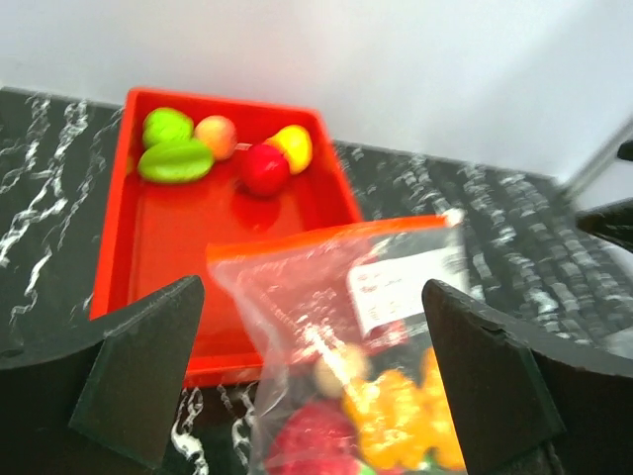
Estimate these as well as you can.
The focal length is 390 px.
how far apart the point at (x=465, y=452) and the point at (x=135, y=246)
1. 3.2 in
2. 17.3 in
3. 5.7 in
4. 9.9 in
2. 17.3 in
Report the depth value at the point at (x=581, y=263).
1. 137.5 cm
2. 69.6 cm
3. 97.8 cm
2. 69.6 cm
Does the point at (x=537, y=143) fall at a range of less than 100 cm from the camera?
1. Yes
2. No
1. Yes
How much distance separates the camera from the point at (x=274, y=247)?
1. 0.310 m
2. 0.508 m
1. 0.310 m
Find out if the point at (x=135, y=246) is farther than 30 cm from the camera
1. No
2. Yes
2. Yes
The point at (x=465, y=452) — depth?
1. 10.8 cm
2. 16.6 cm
1. 10.8 cm
